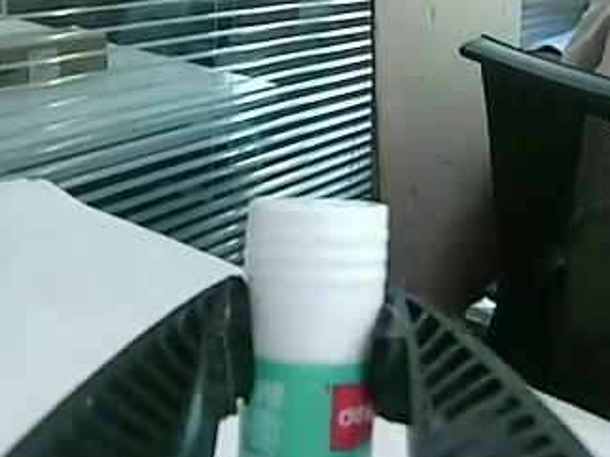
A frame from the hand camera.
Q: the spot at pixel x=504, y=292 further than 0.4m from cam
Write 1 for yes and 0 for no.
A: 1
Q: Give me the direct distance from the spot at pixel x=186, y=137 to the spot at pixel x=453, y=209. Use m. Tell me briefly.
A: Roughly 0.544m in a straight line.
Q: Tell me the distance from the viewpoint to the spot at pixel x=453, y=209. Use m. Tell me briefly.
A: It's roughly 1.442m from the lens.
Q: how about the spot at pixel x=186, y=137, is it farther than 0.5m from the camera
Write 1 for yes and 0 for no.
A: 1
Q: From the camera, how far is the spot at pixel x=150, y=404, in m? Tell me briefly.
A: The camera is 0.106m from the spot at pixel x=150, y=404.
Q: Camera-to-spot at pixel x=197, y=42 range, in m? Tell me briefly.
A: It's 1.062m away.
